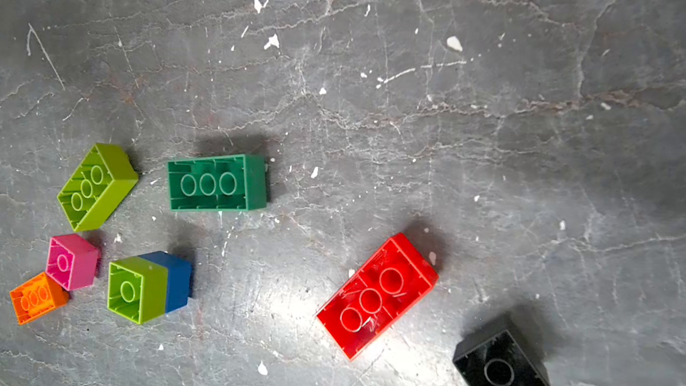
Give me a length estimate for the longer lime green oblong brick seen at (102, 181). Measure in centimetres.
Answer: 7.1 centimetres
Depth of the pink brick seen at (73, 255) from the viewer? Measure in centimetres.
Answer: 29.1 centimetres
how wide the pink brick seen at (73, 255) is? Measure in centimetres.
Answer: 4.3 centimetres
